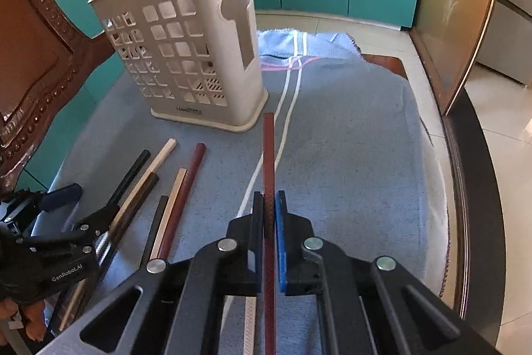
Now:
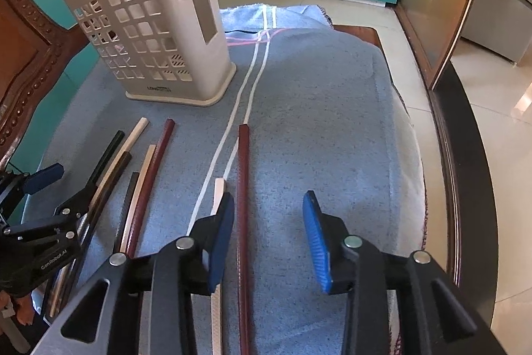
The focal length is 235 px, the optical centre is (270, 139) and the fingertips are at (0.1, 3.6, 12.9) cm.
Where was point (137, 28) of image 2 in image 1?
[173, 47]
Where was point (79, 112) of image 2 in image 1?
[101, 126]
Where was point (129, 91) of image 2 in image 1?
[155, 109]
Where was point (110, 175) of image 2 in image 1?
[134, 196]
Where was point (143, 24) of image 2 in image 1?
[181, 44]
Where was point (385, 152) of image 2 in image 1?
[415, 186]
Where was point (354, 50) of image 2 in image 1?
[385, 82]
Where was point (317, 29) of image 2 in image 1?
[349, 60]
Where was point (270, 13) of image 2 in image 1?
[301, 39]
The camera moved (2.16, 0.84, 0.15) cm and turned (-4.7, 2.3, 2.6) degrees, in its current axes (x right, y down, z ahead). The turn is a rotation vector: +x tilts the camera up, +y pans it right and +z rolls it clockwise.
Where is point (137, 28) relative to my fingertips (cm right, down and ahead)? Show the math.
Match in image 1: (173, 47)
Lens distortion: too large to triangulate
Depth by eye: about 14.9 cm
Right of the camera: about -10.6 cm
Down from the camera: about -8.8 cm
Offset = (right, down, depth) - fingertips = (-10.6, -8.8, 14.9) - (0.1, 3.6, 12.9) = (-10.7, -12.4, 2.0) cm
Is that point where the fingertips would close? no
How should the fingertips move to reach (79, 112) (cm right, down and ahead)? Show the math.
Match in image 1: (101, 126)
Lens distortion: too large to triangulate
Depth by eye: about 21.9 cm
Right of the camera: about -23.7 cm
Down from the camera: about -3.4 cm
Offset = (right, down, depth) - fingertips = (-23.7, -3.4, 21.9) - (0.1, 3.6, 12.9) = (-23.8, -7.0, 9.0) cm
Is that point where the fingertips would close? no
